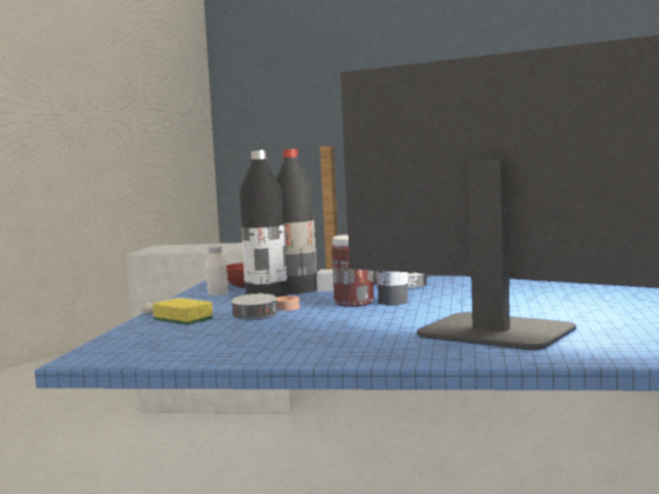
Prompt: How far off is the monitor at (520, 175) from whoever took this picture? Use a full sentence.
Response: The depth of the monitor at (520, 175) is 4.0 ft.

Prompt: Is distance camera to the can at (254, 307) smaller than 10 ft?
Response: yes

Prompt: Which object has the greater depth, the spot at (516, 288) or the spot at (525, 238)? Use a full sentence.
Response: From the camera's viewpoint, the farther of the spot at (516, 288) and the spot at (525, 238) is the spot at (516, 288).

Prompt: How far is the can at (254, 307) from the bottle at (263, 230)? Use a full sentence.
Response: The straight-line distance between the can at (254, 307) and the bottle at (263, 230) is 0.7 ft.

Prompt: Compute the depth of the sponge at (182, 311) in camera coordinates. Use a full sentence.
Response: The camera is separated from the sponge at (182, 311) by 4.8 ft.

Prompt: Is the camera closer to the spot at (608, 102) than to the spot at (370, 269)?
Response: yes

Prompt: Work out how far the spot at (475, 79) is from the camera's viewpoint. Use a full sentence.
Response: In camera coordinates, the spot at (475, 79) has a depth of 4.1 ft.

